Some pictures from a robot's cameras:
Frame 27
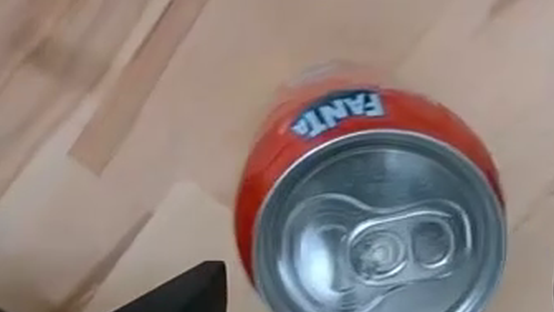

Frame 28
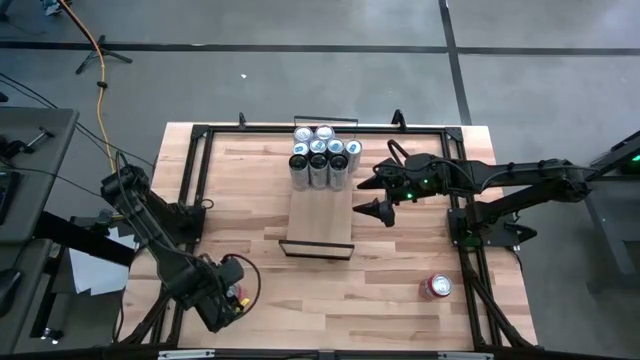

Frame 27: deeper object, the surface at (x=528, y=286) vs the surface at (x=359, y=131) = The surface at (x=528, y=286)
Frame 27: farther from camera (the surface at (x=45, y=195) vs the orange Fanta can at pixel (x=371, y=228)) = The surface at (x=45, y=195)
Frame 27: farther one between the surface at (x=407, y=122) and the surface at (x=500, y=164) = The surface at (x=500, y=164)
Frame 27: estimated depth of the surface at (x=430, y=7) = 8.5 inches
